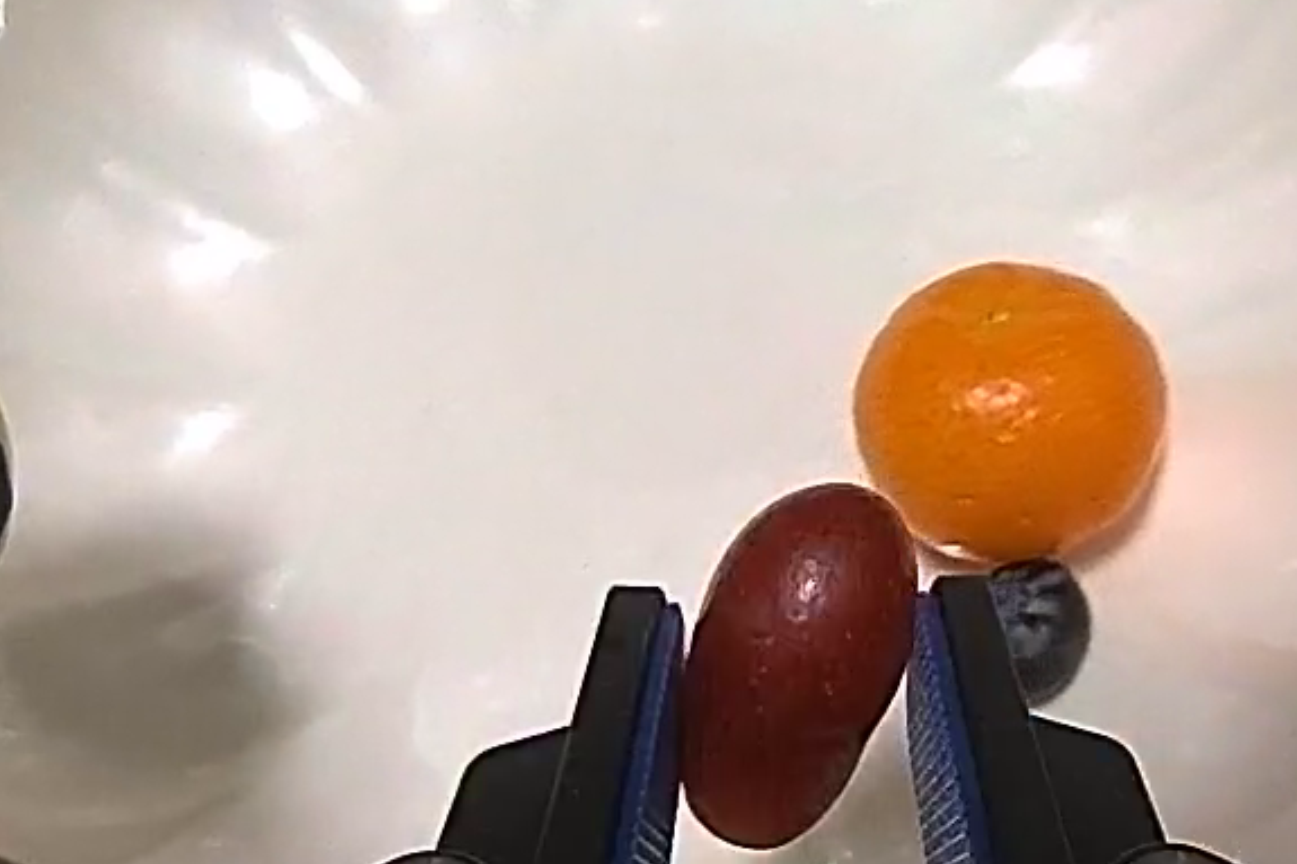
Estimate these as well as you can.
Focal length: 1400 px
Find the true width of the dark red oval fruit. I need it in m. 0.018
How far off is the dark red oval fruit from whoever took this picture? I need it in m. 0.114
